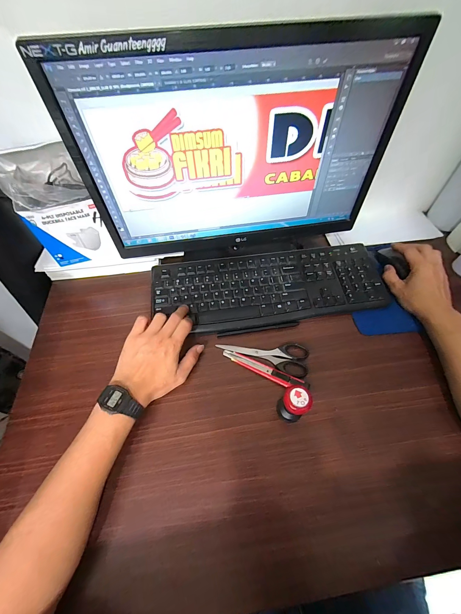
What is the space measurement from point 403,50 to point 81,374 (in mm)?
613

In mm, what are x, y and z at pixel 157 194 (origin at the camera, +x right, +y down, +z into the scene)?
(-109, -168, 370)

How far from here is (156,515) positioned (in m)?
0.308

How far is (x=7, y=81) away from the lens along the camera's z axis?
33.2cm

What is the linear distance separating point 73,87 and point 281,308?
0.398 metres

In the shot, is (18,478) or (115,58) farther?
(18,478)

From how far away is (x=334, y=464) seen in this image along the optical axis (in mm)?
331

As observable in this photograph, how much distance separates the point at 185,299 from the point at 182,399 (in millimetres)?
174

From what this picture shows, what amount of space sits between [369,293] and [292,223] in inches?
7.70

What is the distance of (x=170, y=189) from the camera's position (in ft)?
1.199

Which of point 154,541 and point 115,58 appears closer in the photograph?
point 115,58

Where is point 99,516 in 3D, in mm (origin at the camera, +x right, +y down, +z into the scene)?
(-160, 257, 303)

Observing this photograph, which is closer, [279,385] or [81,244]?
[279,385]

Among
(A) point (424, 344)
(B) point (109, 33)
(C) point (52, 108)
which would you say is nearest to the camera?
(B) point (109, 33)

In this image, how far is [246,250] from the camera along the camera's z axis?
1.799 feet

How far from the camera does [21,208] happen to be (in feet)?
1.233

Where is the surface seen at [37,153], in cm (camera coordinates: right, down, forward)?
(-30.3, -24.1, 38.9)

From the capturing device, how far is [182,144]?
0.322 m

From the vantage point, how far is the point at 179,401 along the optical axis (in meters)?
0.381

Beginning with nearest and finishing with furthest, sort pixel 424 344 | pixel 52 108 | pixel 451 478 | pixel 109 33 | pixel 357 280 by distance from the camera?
pixel 109 33
pixel 52 108
pixel 451 478
pixel 424 344
pixel 357 280

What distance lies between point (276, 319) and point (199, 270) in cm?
17.6

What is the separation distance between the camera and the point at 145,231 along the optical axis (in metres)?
0.421

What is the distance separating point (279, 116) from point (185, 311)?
0.308 metres
